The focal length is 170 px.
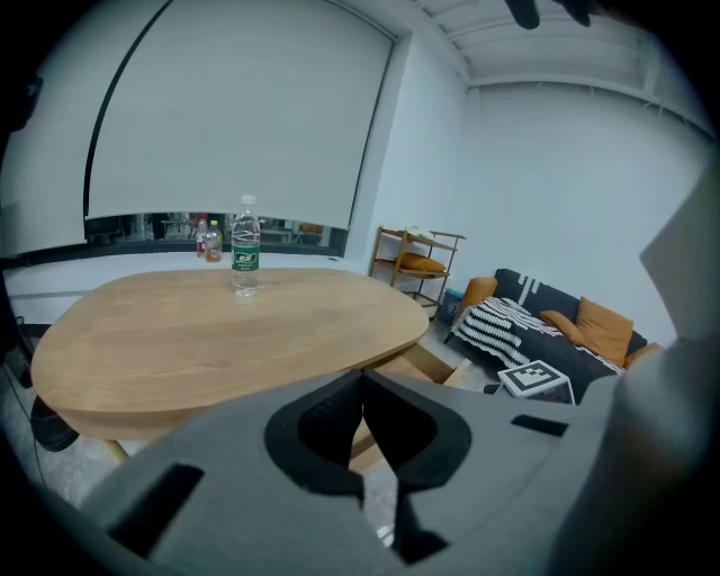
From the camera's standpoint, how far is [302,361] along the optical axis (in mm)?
237

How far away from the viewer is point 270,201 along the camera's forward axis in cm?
89.0

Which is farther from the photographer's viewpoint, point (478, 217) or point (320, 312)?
point (478, 217)

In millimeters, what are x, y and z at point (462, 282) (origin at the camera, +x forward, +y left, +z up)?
(1637, -1074, 60)

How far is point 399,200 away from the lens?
1194mm

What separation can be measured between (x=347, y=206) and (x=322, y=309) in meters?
1.051

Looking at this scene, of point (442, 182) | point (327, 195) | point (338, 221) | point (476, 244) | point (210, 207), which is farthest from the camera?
point (476, 244)

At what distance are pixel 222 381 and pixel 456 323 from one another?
1.227 meters

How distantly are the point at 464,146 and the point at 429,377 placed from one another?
7.368 feet

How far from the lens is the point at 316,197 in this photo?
1.046m

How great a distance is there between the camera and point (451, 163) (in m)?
1.347

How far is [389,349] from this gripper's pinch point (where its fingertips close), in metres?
0.217

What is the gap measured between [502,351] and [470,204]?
145.5 cm

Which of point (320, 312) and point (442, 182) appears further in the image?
point (442, 182)

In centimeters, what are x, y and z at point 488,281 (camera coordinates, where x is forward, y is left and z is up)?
(110.5, -96.0, 5.1)

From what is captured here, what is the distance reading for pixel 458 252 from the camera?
1653mm

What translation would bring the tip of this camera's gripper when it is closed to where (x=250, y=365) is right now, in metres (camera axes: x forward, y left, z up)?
(0.094, 0.164, -0.055)

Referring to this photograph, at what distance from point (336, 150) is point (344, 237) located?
661 millimetres

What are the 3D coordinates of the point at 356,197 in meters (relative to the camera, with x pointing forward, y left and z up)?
(1.220, 0.037, 0.705)

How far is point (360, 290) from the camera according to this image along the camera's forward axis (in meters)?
0.574

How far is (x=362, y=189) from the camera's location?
116.4 cm

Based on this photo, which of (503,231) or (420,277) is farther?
(503,231)

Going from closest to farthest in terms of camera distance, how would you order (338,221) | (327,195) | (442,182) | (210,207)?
(210,207)
(327,195)
(338,221)
(442,182)

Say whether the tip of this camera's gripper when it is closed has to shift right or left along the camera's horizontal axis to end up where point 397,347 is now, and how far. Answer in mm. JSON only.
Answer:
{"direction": "right", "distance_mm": 65}

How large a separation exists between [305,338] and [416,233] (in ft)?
3.370

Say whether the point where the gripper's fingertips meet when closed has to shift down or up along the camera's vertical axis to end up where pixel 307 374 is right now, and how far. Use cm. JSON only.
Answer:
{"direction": "down", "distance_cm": 6.7}

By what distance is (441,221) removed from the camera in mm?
1567
